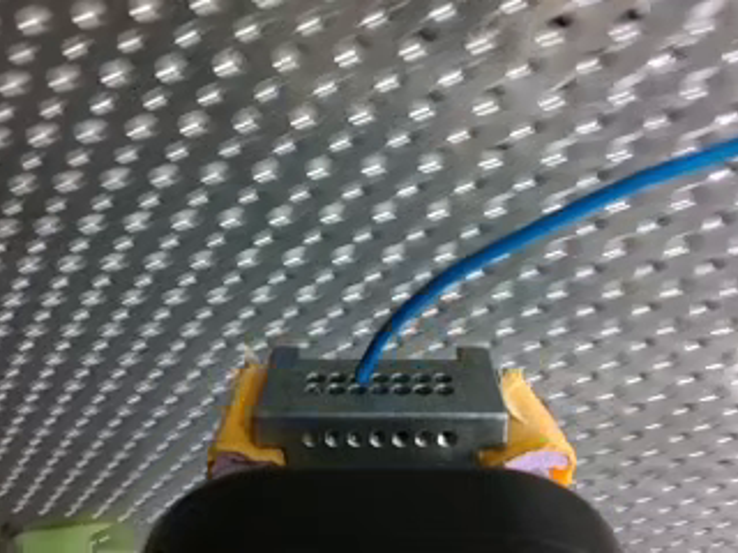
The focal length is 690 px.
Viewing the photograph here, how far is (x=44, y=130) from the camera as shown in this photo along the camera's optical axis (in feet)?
0.822

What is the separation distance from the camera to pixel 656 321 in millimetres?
266

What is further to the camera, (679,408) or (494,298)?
(679,408)

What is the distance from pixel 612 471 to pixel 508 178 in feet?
0.576

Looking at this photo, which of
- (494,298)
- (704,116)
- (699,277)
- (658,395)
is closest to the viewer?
(704,116)

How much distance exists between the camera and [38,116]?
9.72 inches

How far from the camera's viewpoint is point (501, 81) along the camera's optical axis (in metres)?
0.213

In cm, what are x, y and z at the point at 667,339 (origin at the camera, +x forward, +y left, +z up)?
(27.2, -11.6, -2.5)

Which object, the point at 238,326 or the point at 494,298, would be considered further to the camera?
the point at 238,326

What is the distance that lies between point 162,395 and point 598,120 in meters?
0.244

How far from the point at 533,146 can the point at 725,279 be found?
8.9 cm

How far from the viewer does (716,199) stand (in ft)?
0.750

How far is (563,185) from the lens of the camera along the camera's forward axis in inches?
9.18

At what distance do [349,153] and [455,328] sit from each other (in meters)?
0.091

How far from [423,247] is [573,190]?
0.190 feet

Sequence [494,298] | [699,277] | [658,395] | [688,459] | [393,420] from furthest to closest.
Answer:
[688,459] → [658,395] → [494,298] → [699,277] → [393,420]

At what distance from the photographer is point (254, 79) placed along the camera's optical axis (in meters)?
0.225

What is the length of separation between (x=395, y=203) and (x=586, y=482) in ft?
0.614

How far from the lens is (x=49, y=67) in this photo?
23.4cm

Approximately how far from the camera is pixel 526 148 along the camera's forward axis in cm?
22.6

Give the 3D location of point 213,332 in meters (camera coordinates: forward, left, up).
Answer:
(0.311, 0.070, -0.025)

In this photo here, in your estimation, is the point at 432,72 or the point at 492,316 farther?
the point at 492,316

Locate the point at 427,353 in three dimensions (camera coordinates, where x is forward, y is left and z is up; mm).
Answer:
(298, -25, -33)
